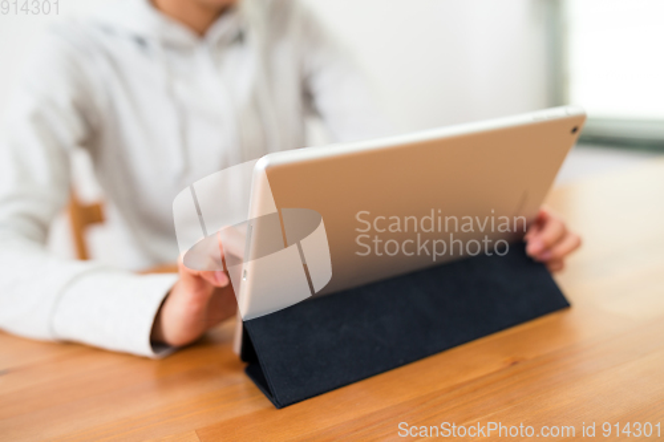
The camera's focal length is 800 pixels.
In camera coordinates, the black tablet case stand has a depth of 52.6 centimetres.
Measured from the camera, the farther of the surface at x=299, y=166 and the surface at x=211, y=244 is the surface at x=211, y=244.
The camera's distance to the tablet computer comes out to 48.1 centimetres.
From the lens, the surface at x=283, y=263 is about 47.1 centimetres away.
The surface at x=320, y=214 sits 46.2 centimetres from the camera.
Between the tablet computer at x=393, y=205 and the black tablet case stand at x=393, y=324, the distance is 8.9 centimetres.
